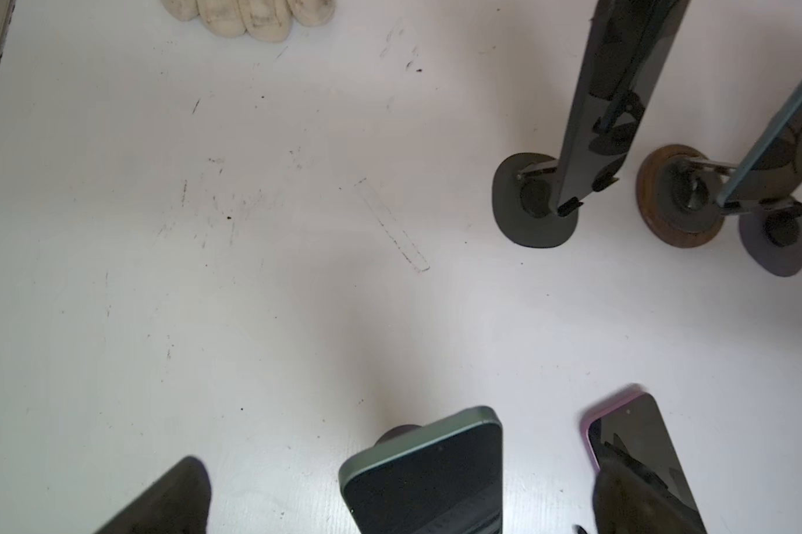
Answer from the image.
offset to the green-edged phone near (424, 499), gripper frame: right 1.0 cm, down 7.8 cm, forward 4.7 cm
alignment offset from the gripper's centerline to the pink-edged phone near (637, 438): right 19.5 cm, down 17.9 cm
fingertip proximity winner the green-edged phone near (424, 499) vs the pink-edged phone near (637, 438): the green-edged phone
